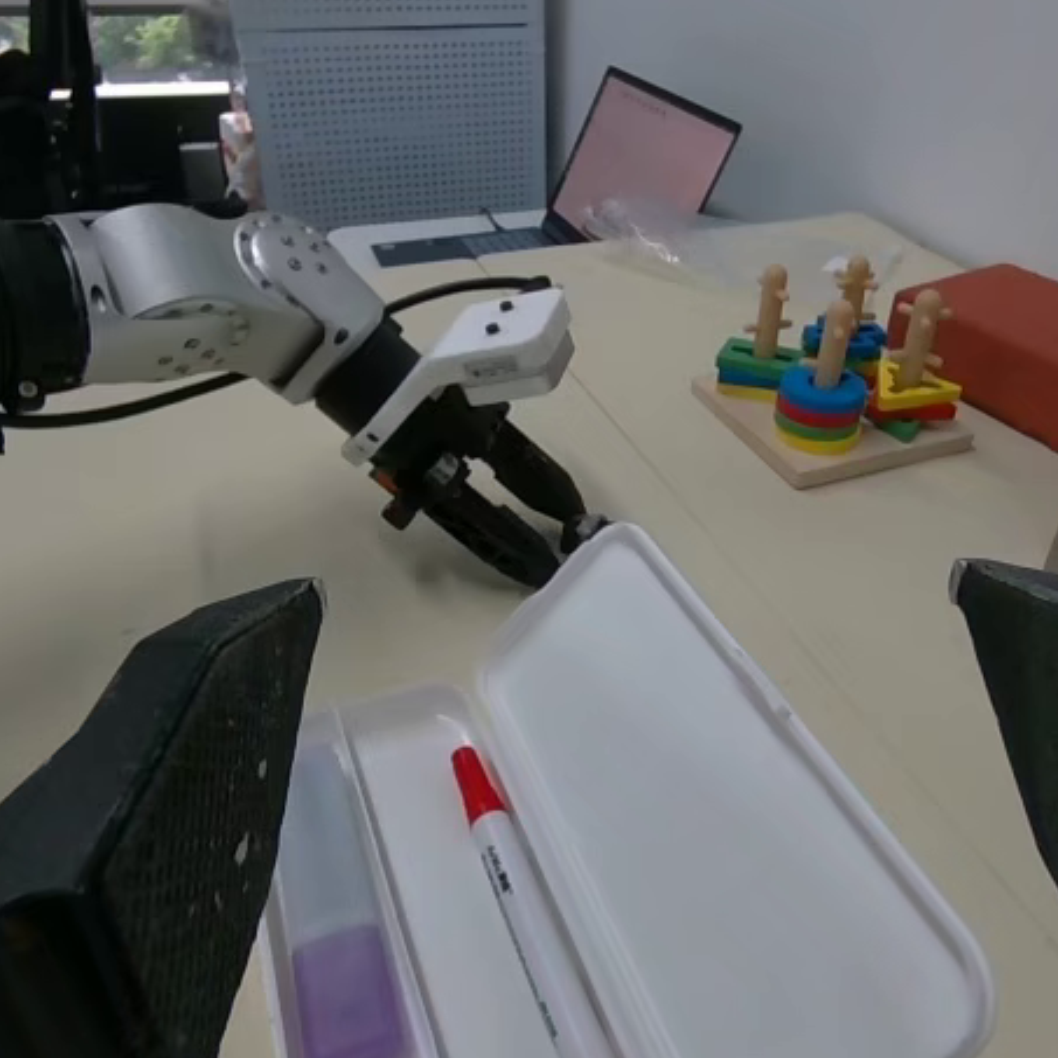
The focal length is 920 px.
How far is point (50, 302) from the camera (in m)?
0.311
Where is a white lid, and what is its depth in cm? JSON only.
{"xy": [755, 926], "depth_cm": 24.4}
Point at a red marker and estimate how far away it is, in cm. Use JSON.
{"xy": [568, 1014], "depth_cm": 25.8}
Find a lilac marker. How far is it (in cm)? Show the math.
Pixel: (335, 926)
Edge pixels: (284, 915), (377, 902)
Apparent size = √((377 - 284)² + (915 - 902)²) = 94 px
True size ≈ 2.9 cm
Distance from the camera = focal length · true size / apparent size = 920 · 2.9 / 94 = 28.4 cm
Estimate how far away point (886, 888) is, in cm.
22.7
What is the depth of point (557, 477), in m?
0.445
